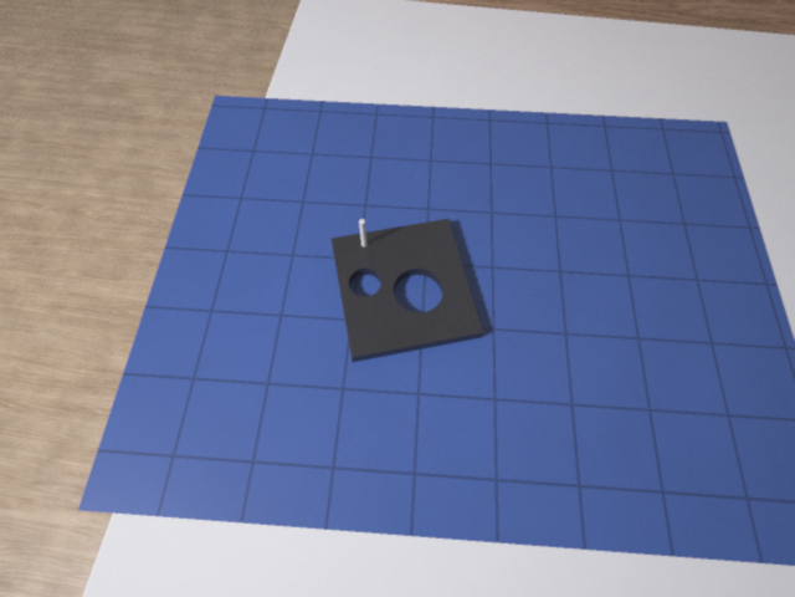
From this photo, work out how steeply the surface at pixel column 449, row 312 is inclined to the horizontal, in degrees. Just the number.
0
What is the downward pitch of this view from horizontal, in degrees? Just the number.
63
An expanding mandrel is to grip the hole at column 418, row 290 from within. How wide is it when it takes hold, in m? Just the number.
0.039
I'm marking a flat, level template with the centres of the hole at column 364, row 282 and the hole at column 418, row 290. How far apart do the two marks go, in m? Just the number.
0.042
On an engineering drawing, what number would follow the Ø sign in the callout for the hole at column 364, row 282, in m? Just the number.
0.026
